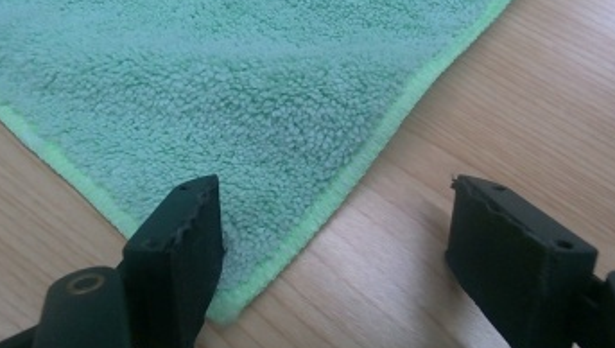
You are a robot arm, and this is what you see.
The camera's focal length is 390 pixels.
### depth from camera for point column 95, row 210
Roughly 0.112 metres.

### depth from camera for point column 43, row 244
Roughly 0.108 metres.

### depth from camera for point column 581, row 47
Roughly 0.137 metres.

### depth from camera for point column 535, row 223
Roughly 0.069 metres.

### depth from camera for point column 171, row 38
Roughly 0.124 metres.

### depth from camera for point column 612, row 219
Roughly 0.111 metres.

